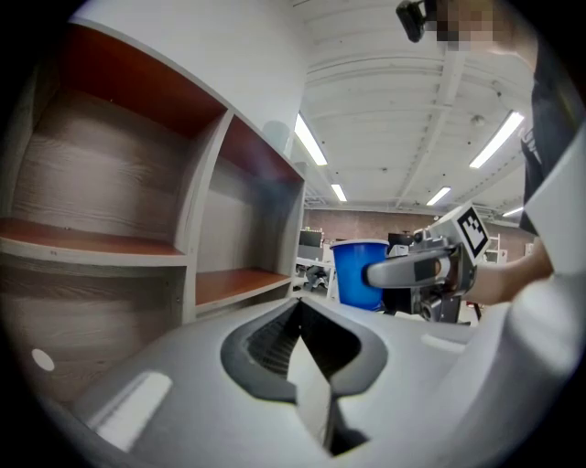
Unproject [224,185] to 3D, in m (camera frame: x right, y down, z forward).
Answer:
(-0.166, -0.116, 0.297)

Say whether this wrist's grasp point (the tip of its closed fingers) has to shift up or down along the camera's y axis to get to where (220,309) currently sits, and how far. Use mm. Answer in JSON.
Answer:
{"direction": "down", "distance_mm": 142}

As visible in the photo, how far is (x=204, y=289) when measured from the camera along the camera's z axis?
7.52 inches

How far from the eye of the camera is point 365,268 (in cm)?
12.8

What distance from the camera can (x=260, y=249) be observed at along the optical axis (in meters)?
0.414

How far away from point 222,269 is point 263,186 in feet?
0.870

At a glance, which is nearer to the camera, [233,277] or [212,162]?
[212,162]

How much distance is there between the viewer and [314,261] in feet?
7.704

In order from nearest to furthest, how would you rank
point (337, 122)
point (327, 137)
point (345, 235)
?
point (337, 122) → point (327, 137) → point (345, 235)

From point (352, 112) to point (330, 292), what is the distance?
111.98 inches

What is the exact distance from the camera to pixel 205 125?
0.171m

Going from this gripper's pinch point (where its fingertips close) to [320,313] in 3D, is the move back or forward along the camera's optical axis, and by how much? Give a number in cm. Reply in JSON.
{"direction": "back", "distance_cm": 3.1}

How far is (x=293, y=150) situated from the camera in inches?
101.04

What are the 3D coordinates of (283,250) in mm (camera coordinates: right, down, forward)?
(-32, 46, 374)

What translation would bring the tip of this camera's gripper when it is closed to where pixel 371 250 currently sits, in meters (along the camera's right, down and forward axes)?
(0.072, -0.036, 0.024)

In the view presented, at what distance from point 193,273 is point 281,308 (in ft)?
0.403

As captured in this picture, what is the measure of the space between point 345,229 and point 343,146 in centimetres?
281.7

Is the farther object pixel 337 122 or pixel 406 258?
pixel 337 122

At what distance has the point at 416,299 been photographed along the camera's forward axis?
14.3cm

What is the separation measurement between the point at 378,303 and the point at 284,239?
28.2cm

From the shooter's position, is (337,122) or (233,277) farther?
(337,122)

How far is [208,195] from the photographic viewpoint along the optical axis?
26.4cm

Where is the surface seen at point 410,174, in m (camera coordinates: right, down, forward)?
(2.540, -1.324, 2.378)

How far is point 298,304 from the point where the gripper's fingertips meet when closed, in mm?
13

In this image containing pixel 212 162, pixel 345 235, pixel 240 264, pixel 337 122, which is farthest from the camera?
pixel 345 235

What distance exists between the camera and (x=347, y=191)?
412.2cm

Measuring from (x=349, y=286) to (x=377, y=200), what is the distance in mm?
4785
